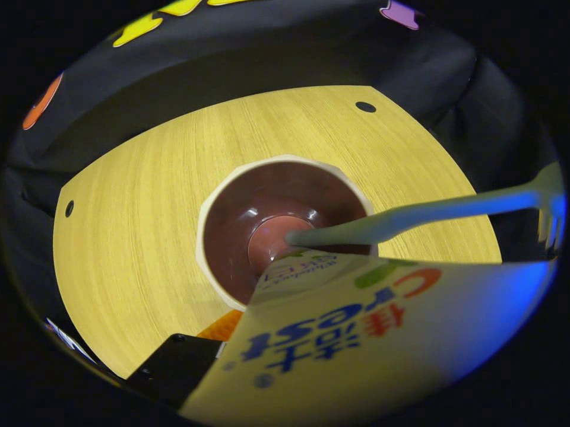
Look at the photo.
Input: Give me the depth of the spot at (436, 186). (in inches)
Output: 9.3in.
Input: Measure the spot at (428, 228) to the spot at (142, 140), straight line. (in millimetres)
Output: Estimated: 489mm.
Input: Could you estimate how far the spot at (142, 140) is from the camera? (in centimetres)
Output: 24.2cm or so.
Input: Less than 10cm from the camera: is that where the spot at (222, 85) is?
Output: no
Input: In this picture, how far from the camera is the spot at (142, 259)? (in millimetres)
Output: Depth: 188mm.
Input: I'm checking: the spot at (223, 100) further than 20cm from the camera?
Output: yes
